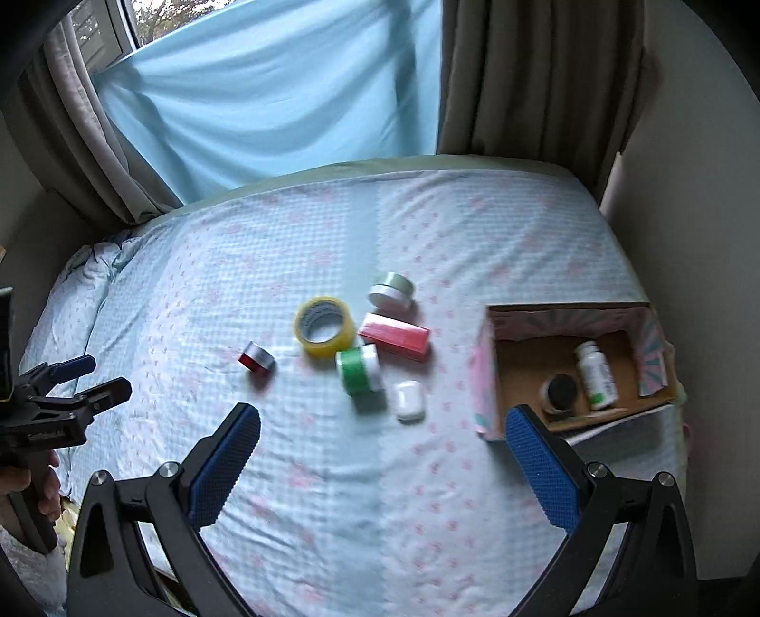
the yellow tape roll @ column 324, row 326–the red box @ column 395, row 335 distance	14.2 centimeters.
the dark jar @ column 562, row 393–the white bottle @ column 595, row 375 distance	7.3 centimeters.
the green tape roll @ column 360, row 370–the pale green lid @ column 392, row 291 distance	14.1 centimeters.
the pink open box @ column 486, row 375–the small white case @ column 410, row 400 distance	12.9 centimeters.
